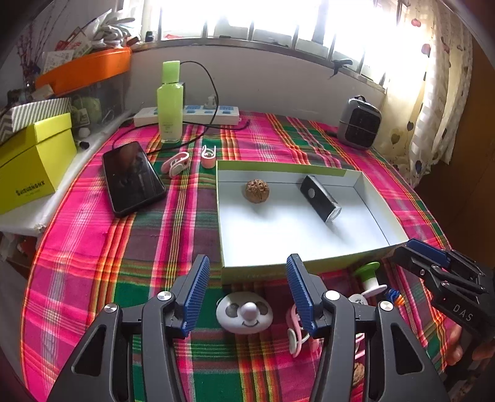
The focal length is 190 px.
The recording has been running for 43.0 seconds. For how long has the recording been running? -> The recording has been running for 43.0 seconds.
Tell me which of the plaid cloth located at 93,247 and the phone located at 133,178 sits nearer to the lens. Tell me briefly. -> the plaid cloth
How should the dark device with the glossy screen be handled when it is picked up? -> It should be gripped gently by its edges, without pressing hard on the screen.
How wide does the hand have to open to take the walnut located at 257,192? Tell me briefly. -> Best guess: 1.2 in.
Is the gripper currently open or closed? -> It is open.
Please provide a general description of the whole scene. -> A table covered with a colourful plaid cloth stands near a bright window with a patterned curtain. On it are a phone, a green bottle, a shallow open box holding a few items, and several small objects. Black gripper jaws extend into the view from the lower edge, and more boxes and containers are visible to the left.
